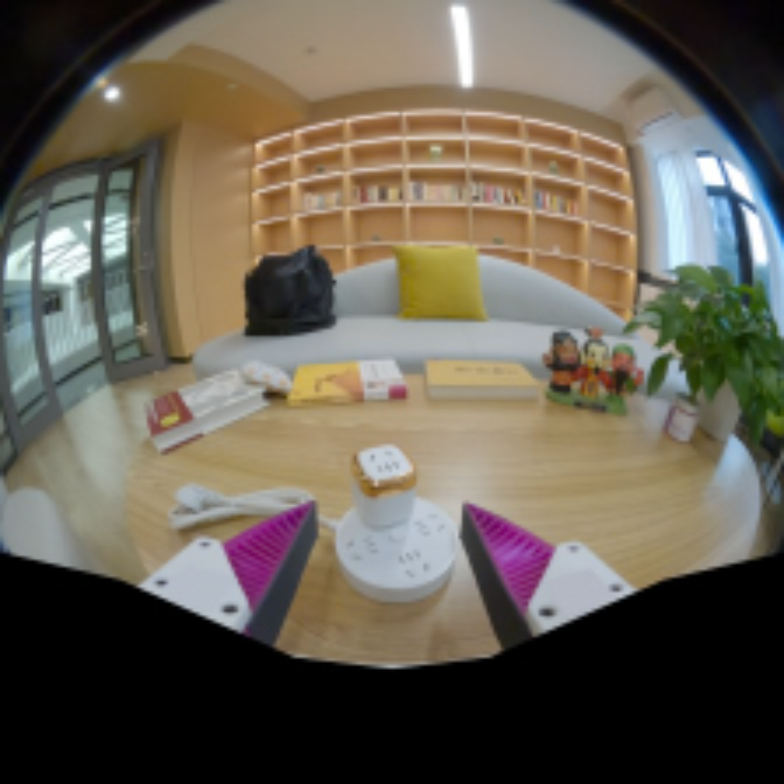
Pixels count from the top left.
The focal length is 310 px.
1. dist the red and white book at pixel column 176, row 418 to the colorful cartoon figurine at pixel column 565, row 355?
64.3 cm
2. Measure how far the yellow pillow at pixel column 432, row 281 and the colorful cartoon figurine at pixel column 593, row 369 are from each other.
97.0 cm
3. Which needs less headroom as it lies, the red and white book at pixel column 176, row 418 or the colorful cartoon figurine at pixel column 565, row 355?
The red and white book
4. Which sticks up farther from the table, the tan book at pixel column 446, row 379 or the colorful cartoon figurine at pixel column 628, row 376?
The colorful cartoon figurine
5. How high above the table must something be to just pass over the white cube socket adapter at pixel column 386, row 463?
9.1 cm
